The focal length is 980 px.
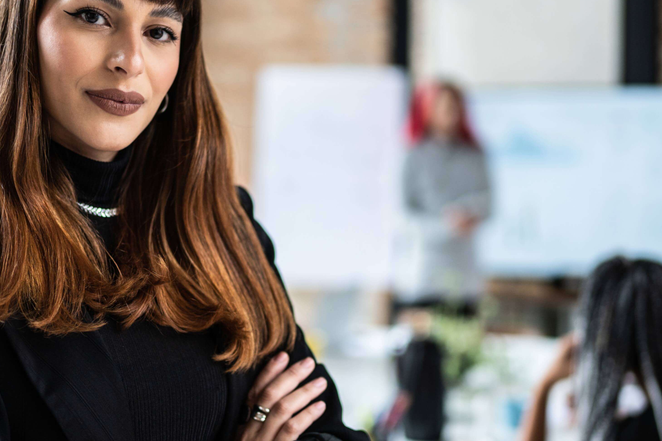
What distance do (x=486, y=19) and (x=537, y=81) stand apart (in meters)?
0.54

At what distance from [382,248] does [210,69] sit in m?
3.69

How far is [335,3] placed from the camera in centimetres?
530

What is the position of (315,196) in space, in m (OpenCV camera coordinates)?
(-0.08, -0.13, 5.19)

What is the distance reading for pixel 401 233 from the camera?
16.8 ft

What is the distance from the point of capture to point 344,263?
5.18m

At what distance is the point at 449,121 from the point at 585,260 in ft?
3.19

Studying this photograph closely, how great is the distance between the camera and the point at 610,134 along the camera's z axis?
478cm

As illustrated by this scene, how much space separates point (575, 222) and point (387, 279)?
39.9 inches

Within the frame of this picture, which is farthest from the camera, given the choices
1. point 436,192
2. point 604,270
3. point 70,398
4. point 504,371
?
point 436,192

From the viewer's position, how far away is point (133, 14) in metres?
1.14

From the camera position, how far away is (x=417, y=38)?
577 cm

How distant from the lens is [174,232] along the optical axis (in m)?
1.26

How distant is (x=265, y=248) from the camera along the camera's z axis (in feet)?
4.57

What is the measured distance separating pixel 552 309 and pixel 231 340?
157 inches

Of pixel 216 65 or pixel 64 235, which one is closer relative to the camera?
pixel 64 235

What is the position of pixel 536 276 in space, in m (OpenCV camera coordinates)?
(1.04, 0.28, 4.97)

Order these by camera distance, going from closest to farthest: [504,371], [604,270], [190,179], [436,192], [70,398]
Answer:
[70,398] < [190,179] < [604,270] < [504,371] < [436,192]

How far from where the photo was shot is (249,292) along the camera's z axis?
4.22 feet

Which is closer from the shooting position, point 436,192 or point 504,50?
point 436,192

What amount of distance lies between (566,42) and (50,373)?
5.74 metres

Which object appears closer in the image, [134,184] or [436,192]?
[134,184]

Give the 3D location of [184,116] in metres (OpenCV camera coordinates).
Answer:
(-0.19, -0.14, 1.29)
